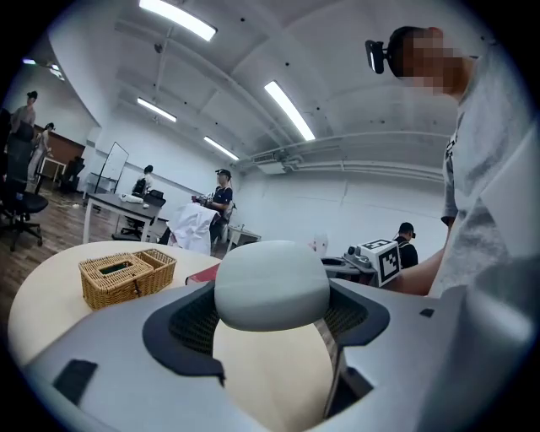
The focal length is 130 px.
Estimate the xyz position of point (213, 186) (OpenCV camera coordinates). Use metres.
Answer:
(-2.247, -1.287, 4.812)

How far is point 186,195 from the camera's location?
420.2cm

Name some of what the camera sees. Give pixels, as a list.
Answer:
- basket (126, 274)

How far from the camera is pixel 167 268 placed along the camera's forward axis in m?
0.36

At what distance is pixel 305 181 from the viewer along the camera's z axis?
3.53 meters

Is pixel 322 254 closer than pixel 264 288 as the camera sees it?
No

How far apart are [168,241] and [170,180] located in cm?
403.7

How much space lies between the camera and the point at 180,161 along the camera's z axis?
3.77 metres

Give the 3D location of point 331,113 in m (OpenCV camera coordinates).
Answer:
(1.317, -2.236, 2.090)

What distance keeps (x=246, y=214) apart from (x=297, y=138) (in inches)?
119.91

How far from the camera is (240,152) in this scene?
412.3 centimetres

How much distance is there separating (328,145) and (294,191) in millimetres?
1546

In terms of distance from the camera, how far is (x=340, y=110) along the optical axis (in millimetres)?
1944

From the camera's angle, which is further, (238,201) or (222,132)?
(238,201)

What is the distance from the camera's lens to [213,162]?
4.58m

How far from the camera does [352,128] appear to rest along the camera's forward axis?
87.33 inches

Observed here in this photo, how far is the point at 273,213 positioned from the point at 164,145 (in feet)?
14.53

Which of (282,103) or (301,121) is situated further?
(301,121)
